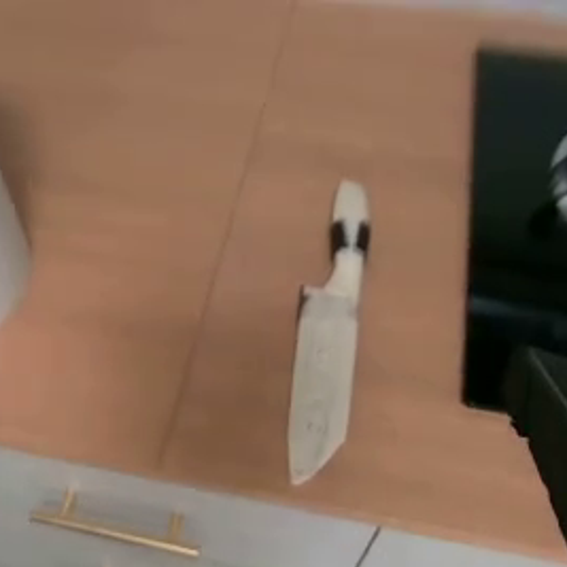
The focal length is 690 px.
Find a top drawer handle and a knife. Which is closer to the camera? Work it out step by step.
Top drawer handle: at (62, 519), depth ≈ 58.4 cm
Knife: at (325, 315), depth ≈ 50.5 cm
Depths: 50.5 < 58.4
Answer: knife
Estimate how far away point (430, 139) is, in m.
0.617
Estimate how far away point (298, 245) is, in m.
0.557
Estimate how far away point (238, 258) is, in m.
0.551
